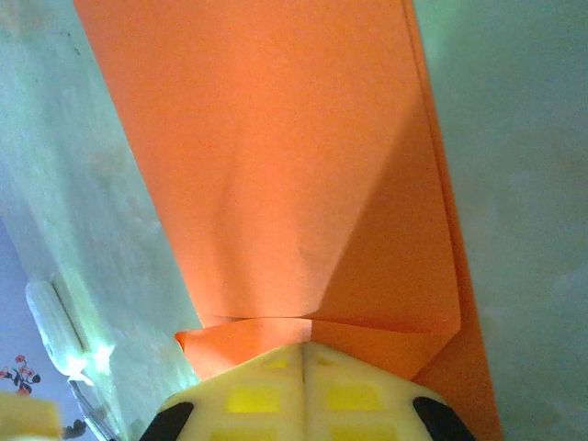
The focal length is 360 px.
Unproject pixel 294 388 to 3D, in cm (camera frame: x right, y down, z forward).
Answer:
(0.0, 3.2, 6.8)

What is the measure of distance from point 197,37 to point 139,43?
0.029 meters

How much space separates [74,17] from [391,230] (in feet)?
0.437

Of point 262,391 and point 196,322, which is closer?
point 262,391

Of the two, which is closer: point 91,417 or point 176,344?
point 176,344

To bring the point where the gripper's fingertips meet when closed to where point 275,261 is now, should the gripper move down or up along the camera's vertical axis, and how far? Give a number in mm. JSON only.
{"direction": "up", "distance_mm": 26}

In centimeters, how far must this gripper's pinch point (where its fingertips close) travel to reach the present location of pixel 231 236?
3.9

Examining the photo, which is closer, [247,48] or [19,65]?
[247,48]

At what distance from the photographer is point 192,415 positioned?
0.060m

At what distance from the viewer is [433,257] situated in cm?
6.0

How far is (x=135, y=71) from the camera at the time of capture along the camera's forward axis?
10.7cm

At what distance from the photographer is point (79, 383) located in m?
0.525

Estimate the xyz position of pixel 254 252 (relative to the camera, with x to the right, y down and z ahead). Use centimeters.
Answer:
(-1.1, 0.8, 9.6)

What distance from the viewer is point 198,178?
0.103 metres

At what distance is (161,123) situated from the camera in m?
0.107

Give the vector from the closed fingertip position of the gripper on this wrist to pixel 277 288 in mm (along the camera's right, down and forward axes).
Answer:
(-7, -19, 1)

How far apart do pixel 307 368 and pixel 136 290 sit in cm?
13.3

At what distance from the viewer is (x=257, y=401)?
0.073 meters

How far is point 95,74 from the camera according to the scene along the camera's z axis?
5.04 inches

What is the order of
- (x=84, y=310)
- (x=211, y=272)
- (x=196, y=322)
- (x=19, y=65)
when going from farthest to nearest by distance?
(x=84, y=310) → (x=19, y=65) → (x=196, y=322) → (x=211, y=272)

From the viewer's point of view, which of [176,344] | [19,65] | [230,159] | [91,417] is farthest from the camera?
[91,417]

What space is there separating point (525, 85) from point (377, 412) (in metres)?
0.054

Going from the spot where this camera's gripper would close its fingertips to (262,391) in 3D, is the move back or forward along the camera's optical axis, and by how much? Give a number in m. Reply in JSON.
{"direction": "back", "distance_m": 0.021}

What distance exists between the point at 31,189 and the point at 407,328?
316mm

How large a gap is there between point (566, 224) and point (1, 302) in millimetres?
722

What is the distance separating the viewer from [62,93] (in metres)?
0.157

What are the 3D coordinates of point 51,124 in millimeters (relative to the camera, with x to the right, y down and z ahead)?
(-128, -50, 185)
